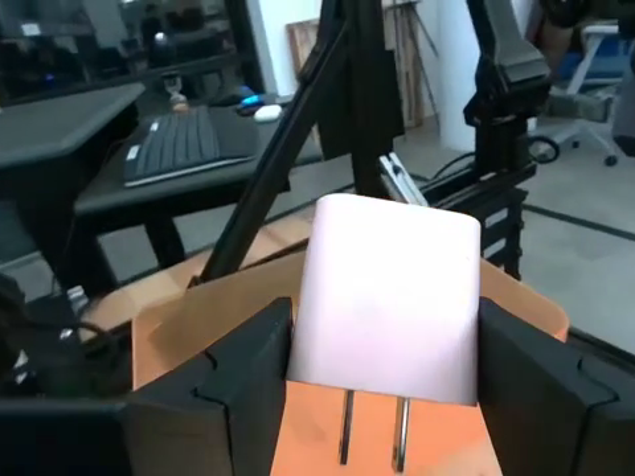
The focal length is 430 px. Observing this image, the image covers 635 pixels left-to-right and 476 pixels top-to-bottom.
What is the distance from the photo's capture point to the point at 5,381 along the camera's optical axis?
311 millimetres

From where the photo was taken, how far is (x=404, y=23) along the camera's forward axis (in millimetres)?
3481

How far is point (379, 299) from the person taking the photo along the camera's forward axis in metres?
0.095

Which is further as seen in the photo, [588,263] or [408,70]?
[408,70]

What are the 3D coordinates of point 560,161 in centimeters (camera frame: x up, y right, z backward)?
(49.9, 159.4, -273.0)

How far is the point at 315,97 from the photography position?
36.1 cm

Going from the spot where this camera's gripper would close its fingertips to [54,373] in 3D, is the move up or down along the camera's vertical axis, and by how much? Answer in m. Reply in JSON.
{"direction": "down", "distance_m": 0.084}

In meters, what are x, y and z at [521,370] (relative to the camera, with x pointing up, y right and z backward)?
(-0.024, 0.037, -0.076)

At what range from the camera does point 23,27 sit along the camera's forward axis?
2.798m

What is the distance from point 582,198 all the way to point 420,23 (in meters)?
2.091

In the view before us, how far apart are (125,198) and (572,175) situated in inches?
105.63

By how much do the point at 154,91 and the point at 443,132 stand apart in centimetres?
274.5

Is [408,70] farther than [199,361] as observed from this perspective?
Yes

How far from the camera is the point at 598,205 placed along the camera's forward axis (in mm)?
2166

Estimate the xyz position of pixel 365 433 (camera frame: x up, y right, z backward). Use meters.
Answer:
(-0.127, 0.032, -0.274)

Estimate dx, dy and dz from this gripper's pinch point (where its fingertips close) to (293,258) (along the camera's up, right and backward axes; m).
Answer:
(0.002, -0.036, -0.272)

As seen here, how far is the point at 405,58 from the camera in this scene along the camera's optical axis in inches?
142.00

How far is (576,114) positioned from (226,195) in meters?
3.078

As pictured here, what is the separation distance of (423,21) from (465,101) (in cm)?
88.4

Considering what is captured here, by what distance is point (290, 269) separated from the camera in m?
0.381

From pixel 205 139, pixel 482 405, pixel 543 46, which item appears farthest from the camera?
pixel 543 46

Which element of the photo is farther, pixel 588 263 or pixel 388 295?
pixel 588 263

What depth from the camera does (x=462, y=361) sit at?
0.301 ft

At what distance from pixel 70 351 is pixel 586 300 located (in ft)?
5.636

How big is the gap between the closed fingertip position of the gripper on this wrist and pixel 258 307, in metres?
0.279

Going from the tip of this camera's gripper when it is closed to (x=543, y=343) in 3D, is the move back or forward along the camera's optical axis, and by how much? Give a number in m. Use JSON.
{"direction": "back", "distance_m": 0.031}

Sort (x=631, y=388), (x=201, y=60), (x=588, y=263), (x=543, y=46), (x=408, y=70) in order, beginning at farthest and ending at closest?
(x=408, y=70) → (x=201, y=60) → (x=543, y=46) → (x=588, y=263) → (x=631, y=388)
